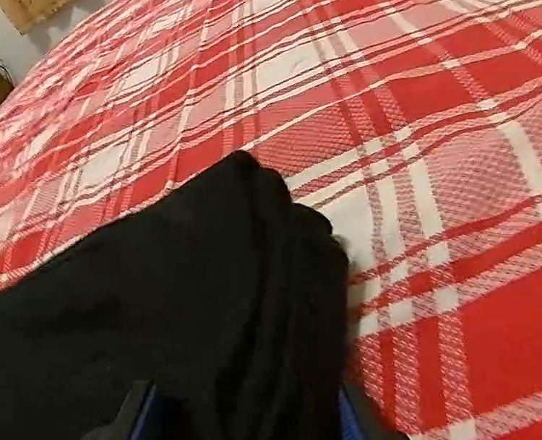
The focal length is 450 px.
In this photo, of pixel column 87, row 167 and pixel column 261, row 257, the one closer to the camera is pixel column 261, row 257.
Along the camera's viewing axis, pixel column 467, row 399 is 88 millimetres out.
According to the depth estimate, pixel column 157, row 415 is 103 millimetres from the camera.
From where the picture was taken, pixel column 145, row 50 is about 481 millimetres away.
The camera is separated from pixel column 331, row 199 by 158 millimetres.
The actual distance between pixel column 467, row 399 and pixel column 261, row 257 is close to 69 millimetres.
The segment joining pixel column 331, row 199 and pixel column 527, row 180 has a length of 68 millimetres.
